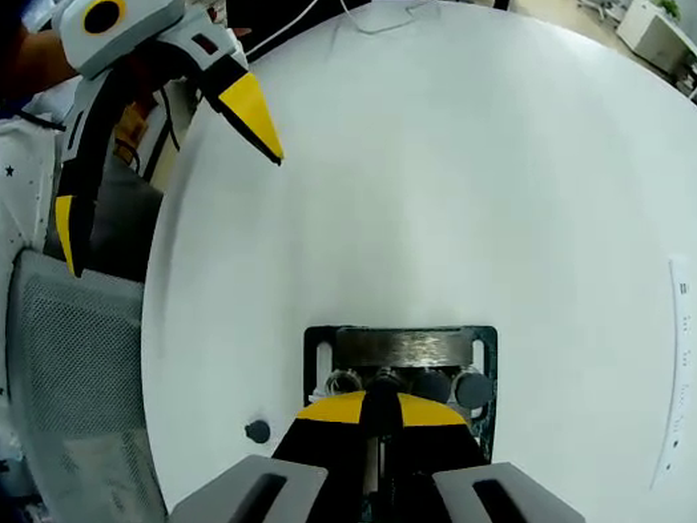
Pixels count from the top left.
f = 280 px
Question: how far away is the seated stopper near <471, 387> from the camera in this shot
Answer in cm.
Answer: 11.7

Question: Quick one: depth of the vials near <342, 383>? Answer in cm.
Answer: 14.0

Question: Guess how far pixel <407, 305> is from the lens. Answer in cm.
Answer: 19.5

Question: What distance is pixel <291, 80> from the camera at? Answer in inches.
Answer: 10.8

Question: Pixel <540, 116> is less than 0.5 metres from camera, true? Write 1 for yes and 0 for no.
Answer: 1

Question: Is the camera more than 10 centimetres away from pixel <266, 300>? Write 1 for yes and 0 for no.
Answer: 1

